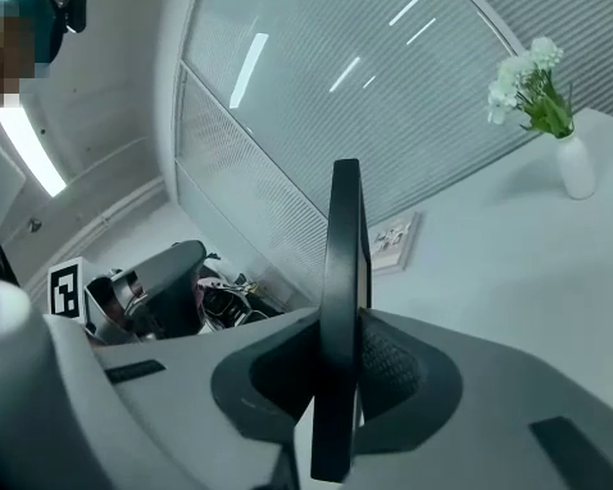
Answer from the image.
Question: Estimate the camera's range to point x=304, y=219.
Answer: It's roughly 1.198 metres from the lens.

Question: What's the z-distance of point x=354, y=82 from the camera?
Answer: 0.520 metres or so.

Question: How far is point x=413, y=62 from where the picture was taken?
Answer: 0.371 metres from the camera.

Question: Point x=394, y=249 or point x=463, y=236, which one's closer?
Answer: Should be point x=463, y=236.

Question: How far is point x=437, y=250 from where the picture was taken?
Answer: About 0.427 metres from the camera.

Question: camera to point x=443, y=153 distance pls
Answer: The depth is 0.515 metres.

